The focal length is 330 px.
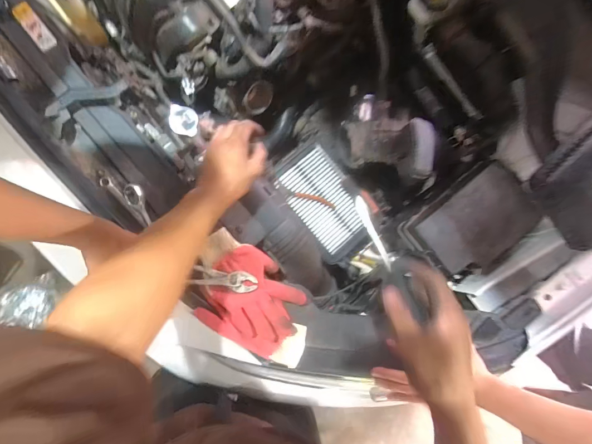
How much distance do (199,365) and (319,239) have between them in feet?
1.094

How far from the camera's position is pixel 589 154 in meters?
0.529

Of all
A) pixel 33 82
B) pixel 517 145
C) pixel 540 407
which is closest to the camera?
pixel 540 407

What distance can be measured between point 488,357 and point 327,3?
70.9 centimetres

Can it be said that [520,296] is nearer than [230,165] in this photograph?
No

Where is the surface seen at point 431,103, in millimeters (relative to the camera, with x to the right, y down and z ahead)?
(299, -261, 733)

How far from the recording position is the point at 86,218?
405 mm

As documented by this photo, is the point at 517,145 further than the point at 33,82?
Yes

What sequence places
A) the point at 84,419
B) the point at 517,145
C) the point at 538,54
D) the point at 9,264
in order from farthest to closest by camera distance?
the point at 9,264, the point at 517,145, the point at 538,54, the point at 84,419

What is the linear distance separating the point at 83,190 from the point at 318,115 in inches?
21.58

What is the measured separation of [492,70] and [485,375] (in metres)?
0.534

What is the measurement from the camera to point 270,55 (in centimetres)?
59.3

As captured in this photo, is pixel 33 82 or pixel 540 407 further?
pixel 33 82

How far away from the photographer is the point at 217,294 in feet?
1.688

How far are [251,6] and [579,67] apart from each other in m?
0.558

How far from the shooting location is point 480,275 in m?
0.657

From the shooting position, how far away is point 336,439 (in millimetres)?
1452

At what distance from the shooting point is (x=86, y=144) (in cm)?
51.1

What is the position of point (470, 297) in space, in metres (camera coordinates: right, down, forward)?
(0.346, 0.151, 0.662)

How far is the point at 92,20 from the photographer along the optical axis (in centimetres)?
62.6

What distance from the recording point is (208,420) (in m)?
0.462

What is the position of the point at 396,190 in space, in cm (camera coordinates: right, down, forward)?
(25.8, -8.0, 84.9)

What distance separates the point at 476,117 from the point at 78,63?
0.726 metres
